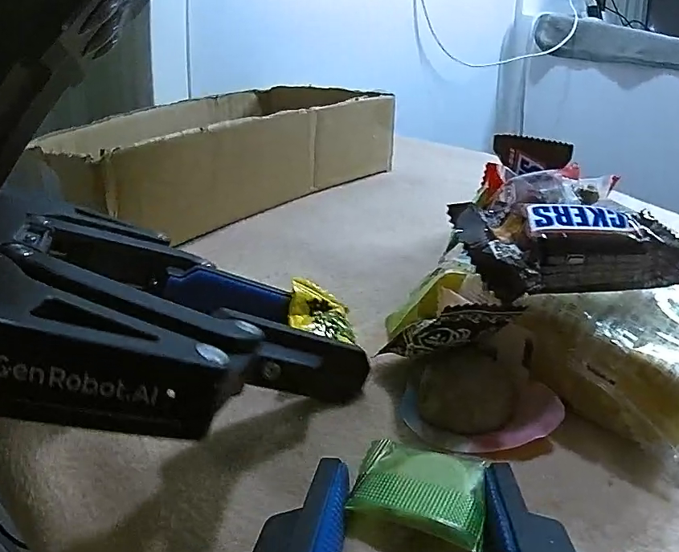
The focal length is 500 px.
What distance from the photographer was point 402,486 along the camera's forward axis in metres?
0.11

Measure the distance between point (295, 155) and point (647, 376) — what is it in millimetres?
250

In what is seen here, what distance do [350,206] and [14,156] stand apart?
0.757ft

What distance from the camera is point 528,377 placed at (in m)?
0.14

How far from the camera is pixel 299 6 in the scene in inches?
18.76

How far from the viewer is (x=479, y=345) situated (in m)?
0.14

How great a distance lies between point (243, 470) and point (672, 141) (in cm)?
80.0

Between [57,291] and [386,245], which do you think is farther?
[386,245]

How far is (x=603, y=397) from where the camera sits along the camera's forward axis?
0.419 ft

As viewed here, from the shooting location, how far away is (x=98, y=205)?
0.759 ft

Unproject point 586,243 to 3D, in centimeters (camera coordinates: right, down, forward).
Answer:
(7.0, -1.1, 13.0)

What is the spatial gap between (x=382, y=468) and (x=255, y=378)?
0.04 meters

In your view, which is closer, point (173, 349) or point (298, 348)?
point (173, 349)

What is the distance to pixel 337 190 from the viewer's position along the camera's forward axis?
0.35 meters

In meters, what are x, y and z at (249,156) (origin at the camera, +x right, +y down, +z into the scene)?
(-0.054, -0.072, 0.286)

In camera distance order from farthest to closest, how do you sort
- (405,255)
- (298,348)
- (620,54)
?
(620,54)
(405,255)
(298,348)

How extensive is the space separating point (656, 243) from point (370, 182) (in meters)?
0.26

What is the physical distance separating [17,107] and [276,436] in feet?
0.37

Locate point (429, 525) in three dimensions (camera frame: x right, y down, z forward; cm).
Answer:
(1.9, 5.4, 9.7)

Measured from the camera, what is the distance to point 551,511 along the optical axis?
0.11 metres

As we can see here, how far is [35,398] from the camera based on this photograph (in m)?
0.07

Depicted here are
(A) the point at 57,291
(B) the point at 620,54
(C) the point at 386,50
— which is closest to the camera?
(A) the point at 57,291

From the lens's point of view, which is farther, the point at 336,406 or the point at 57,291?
the point at 336,406
